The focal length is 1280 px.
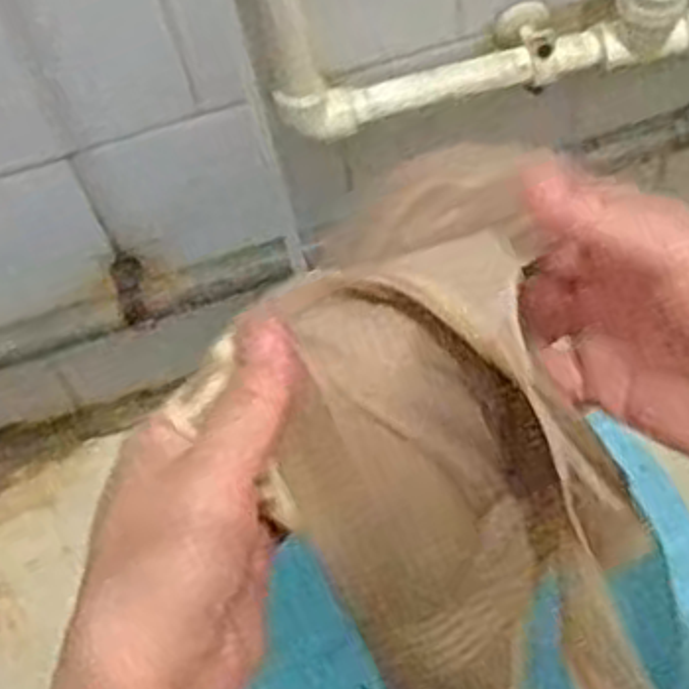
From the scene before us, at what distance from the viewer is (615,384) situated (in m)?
0.42

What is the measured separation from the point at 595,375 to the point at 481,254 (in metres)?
0.07

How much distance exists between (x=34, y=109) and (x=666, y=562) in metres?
0.43

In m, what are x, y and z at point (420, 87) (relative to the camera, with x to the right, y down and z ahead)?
(0.042, -0.138, 0.707)

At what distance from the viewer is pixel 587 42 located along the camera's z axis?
0.71 metres

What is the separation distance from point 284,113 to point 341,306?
32.4cm

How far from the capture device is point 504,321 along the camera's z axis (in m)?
0.39

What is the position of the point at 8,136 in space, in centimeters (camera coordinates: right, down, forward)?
(-17.8, -10.9, 70.6)

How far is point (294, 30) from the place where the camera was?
651 millimetres

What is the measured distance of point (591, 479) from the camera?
0.45m

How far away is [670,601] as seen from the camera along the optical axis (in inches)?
28.89

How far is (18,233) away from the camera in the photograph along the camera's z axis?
2.521ft

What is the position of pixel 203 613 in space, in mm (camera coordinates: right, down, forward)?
(-40, 76, 360)

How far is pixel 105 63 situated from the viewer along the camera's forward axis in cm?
66.8

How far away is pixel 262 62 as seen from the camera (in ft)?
2.19

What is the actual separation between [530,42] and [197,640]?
45.8 centimetres
